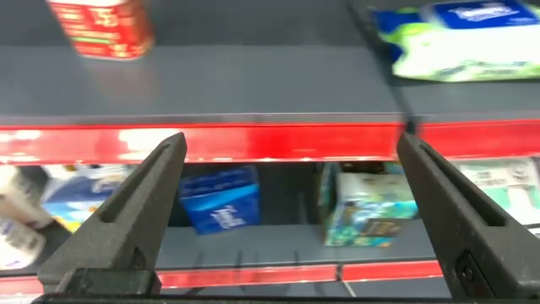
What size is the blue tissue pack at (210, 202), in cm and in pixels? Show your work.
True span ~ 13.4 cm
Edge pixels: (184, 208), (258, 193)
Span in pixels = sqrt((258 - 184)**2 + (208 - 193)**2) = 76 px
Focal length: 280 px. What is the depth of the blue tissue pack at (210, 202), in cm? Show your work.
Distance = focal length * true span / span in pixels = 280 * 13.4 / 76 = 49.4 cm
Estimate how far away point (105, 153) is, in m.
0.272
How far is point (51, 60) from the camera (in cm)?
33.3
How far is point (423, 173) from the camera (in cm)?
10.5
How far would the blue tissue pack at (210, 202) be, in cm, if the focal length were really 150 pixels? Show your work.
Distance = focal length * true span / span in pixels = 150 * 13.4 / 76 = 26.4 cm
